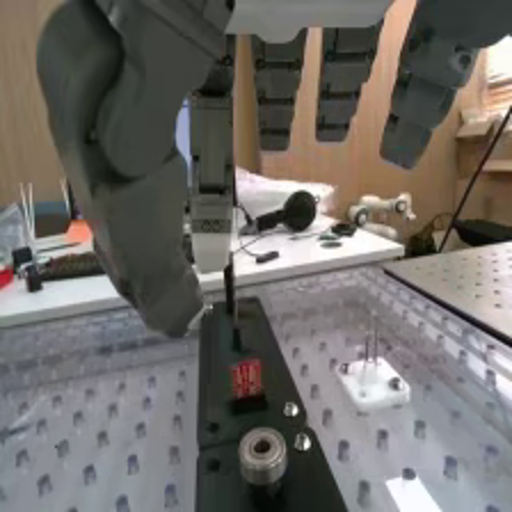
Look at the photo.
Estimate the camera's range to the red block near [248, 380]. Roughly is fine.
21 cm
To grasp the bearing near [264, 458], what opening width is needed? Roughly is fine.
2 cm
